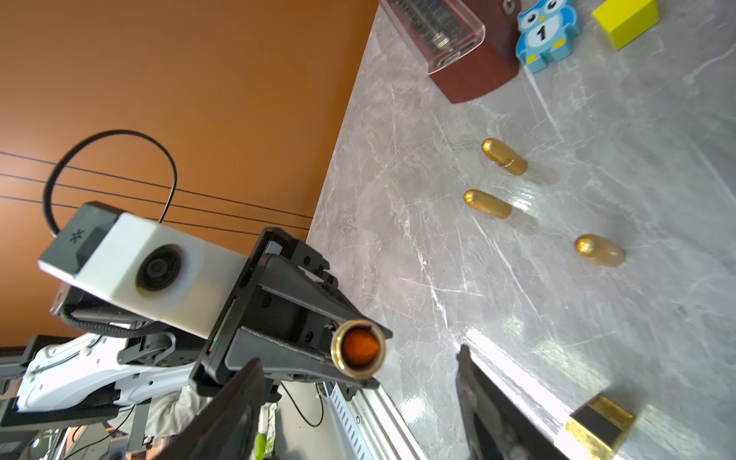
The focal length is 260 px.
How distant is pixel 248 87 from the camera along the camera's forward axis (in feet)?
1.880

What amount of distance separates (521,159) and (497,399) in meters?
0.266

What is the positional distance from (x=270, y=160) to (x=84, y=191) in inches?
14.08

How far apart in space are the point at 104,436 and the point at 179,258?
82.1 cm

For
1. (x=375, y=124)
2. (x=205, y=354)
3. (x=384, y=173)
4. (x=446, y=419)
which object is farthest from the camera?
(x=375, y=124)

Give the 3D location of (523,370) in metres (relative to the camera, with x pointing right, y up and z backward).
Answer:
(0.164, -0.135, -0.257)

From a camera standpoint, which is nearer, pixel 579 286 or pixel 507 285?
pixel 579 286

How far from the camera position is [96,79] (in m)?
0.461

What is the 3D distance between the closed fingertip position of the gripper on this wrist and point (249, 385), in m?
0.038

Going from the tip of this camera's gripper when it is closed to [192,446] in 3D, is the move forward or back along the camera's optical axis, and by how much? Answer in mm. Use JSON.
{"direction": "back", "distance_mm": 37}

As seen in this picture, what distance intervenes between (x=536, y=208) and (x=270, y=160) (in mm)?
572

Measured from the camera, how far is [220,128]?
57.5 centimetres

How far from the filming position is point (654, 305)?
19.6 cm

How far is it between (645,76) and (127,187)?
79.4cm

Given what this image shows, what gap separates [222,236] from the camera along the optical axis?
656 millimetres

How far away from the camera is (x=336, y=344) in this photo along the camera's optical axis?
8.7 centimetres

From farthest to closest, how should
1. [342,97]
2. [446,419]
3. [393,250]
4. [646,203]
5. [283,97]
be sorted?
[342,97] > [283,97] > [393,250] > [446,419] > [646,203]

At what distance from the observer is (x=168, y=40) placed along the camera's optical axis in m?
0.488

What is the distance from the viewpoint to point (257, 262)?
0.175 meters

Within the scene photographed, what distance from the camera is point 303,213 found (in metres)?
0.736

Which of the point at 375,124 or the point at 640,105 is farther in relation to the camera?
the point at 375,124

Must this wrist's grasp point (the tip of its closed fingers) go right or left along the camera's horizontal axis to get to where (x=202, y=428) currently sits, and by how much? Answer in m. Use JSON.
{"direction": "left", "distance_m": 0.039}

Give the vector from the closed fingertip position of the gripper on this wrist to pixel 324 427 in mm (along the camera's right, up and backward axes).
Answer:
(-71, -323, -414)

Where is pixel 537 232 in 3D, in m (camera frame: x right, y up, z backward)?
(0.184, -0.007, -0.267)

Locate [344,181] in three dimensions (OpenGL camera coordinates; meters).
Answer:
(-0.037, 0.096, -0.608)

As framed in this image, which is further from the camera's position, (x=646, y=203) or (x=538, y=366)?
(x=538, y=366)

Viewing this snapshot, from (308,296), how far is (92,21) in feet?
2.058
